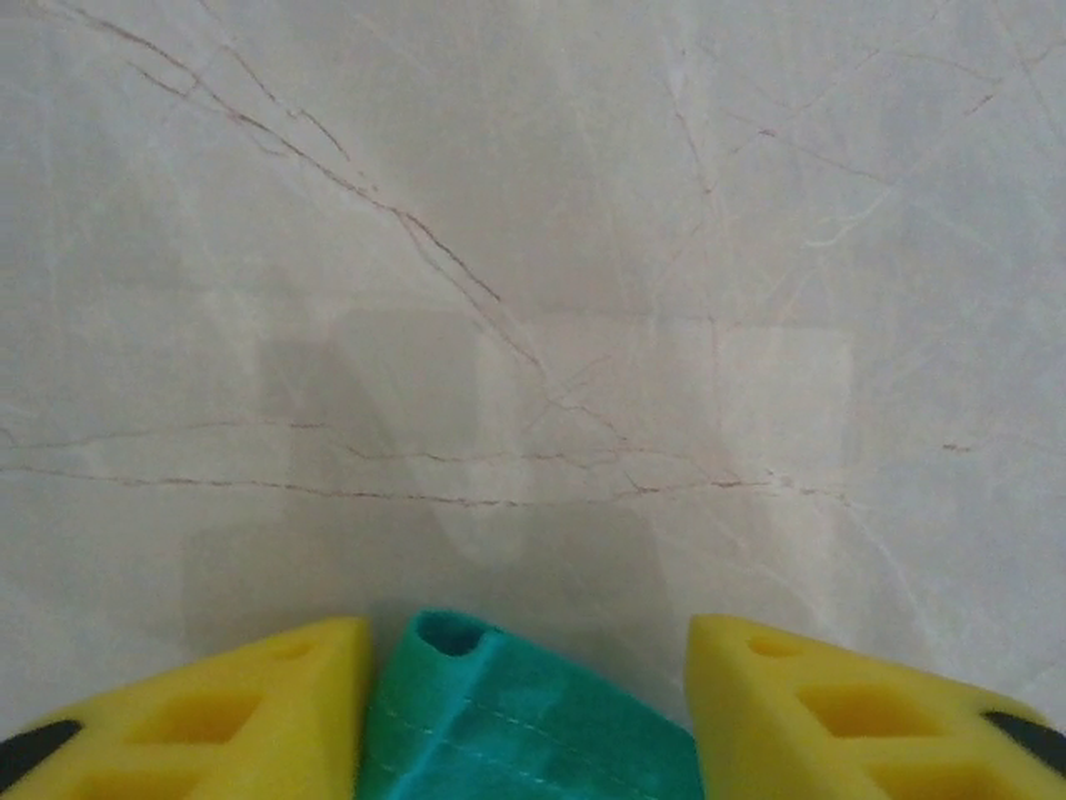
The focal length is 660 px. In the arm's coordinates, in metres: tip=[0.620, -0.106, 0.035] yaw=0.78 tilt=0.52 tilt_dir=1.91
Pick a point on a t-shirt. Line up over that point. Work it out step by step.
T-shirt: pixel (498, 715)
Where the gripper would land: (527, 647)
Gap right in the image ≈ -0.003 m
Gap up in the image ≈ -0.009 m
Image right, in the arm's axes = (cos(yaw), sin(yaw)) = (cos(0.78), sin(0.78)) = (0.711, 0.703)
Image up, in the arm's axes = (-sin(yaw), cos(yaw)) = (-0.703, 0.711)
Move = gap right × image right + gap up × image up = -0.003 × (0.711, 0.703) + (-0.009) × (-0.703, 0.711) = (0.004, -0.009) m
New position = tip + move = (0.620, -0.106) + (0.004, -0.009) = (0.624, -0.115) m
Length of the move = √(0.004² + (-0.009)²) = 0.010 m
Lined up before the move (within 0.02 m)? 0.010 < 0.02, so yes
